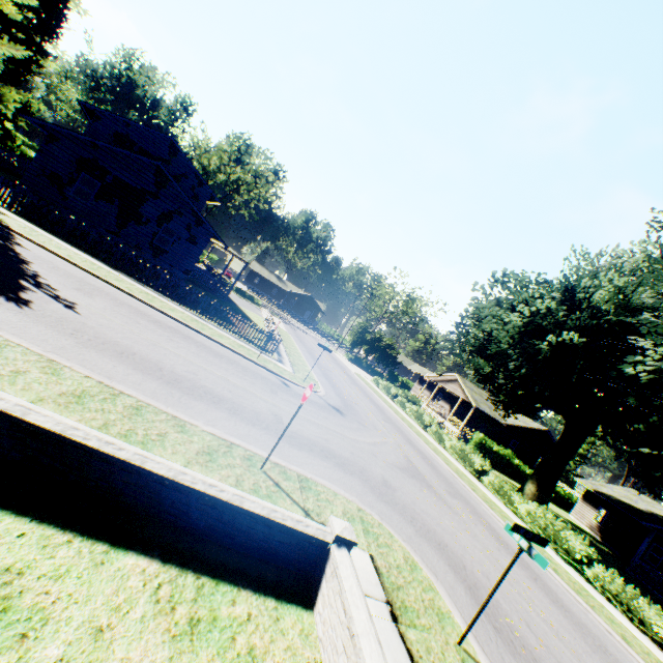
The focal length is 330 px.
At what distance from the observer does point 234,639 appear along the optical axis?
398 centimetres

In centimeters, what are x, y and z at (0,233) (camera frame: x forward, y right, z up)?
(1255, -1254, 371)

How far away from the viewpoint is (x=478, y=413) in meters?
42.6

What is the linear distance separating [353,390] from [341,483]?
60.2 feet

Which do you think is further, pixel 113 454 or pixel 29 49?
pixel 29 49

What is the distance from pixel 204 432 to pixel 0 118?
4692cm

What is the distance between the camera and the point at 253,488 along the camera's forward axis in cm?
680

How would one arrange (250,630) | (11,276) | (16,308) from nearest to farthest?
(250,630) → (16,308) → (11,276)

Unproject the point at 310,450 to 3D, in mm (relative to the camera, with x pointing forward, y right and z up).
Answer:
(10656, -683, -3813)

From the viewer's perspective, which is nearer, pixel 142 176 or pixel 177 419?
pixel 177 419

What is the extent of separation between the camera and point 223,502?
16.1ft

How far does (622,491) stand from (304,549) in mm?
43004

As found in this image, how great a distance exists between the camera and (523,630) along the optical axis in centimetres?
804

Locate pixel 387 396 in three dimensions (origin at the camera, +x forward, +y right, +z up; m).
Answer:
(37.59, 6.40, -7.34)

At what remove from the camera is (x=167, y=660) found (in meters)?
3.41

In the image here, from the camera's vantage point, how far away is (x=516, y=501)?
1970 cm

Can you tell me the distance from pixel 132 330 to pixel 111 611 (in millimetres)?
9323

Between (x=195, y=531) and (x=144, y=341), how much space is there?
307 inches

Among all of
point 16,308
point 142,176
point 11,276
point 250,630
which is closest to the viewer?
point 250,630

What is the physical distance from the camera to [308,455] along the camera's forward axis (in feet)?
33.4

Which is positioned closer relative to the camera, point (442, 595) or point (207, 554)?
point (207, 554)

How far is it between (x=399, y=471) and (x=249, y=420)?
7.43 meters

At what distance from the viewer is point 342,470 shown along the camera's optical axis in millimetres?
10555
